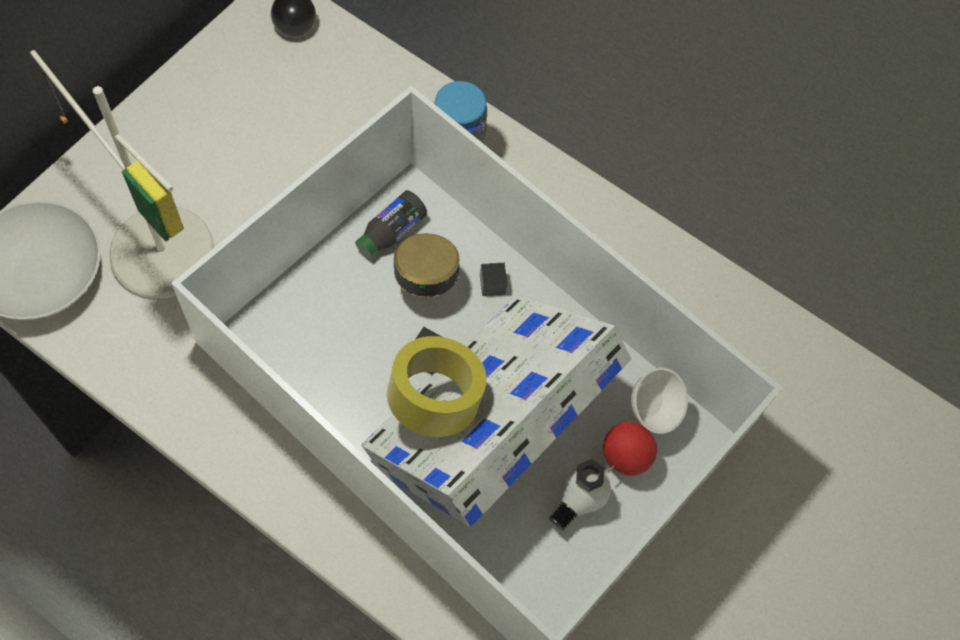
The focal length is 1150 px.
<question>How far is point (x=580, y=394) from where the picture was taken?</question>
<answer>1.34 metres</answer>
<question>Given the ball at pixel (x=293, y=17) and the box at pixel (x=513, y=409), return the one farther from the camera.</question>
<answer>The ball</answer>
<question>Does point (x=821, y=302) lie farther from the camera than the bowl at pixel (x=659, y=400)?</question>
<answer>Yes</answer>
<question>What distance separates the can at pixel (x=426, y=265) from the camera?</question>
<answer>1.46 metres</answer>
<question>Now find how far the can at pixel (x=426, y=265) is from the box at pixel (x=513, y=409).</question>
<answer>0.25 metres</answer>
<question>If I'm looking through this camera, how far away is point (x=518, y=312)?</question>
<answer>1.46 metres</answer>
<question>How far from the ball at pixel (x=293, y=17) is the bowl at pixel (x=659, y=400)?</question>
<answer>0.76 metres</answer>
<question>Let me check the distance from point (x=518, y=312) to point (x=580, y=394).</question>
<answer>0.17 metres</answer>
